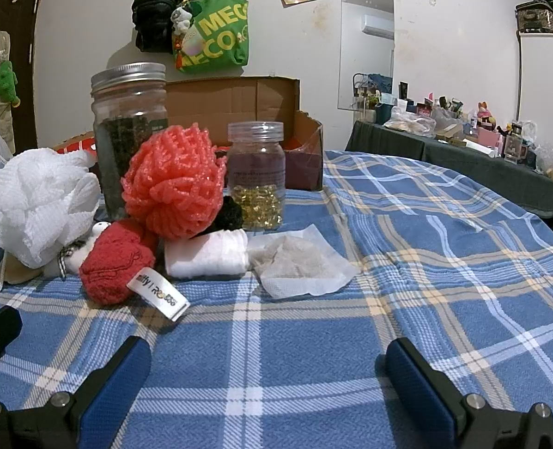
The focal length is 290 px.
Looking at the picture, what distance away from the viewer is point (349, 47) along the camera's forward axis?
47.23 inches

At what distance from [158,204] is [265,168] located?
0.285 ft

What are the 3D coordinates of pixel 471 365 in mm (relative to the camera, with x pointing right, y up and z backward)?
(88, -59, -92)

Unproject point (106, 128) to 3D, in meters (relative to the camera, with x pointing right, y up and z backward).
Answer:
(-0.114, 0.069, -0.160)

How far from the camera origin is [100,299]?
0.117m

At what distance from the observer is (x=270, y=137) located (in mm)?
192

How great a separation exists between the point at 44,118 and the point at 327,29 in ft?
5.363

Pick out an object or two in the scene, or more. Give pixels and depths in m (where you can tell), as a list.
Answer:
- pale pouch [300, 263]: 0.150 m
- coral mesh puff [175, 185]
- folded white cloth [207, 254]: 0.151 m
- red plush [115, 263]: 0.122 m

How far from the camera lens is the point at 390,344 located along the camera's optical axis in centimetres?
9.8

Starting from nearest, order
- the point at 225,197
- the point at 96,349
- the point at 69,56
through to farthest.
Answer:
1. the point at 96,349
2. the point at 225,197
3. the point at 69,56

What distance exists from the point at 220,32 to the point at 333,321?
127.3cm

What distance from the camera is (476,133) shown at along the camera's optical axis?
1.112m

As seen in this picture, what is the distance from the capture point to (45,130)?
1.206 meters

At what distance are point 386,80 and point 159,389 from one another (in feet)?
5.170

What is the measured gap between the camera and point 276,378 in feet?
0.308

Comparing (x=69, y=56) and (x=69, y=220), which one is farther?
(x=69, y=56)

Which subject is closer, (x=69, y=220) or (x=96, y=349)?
(x=96, y=349)

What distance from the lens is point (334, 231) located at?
0.676 ft
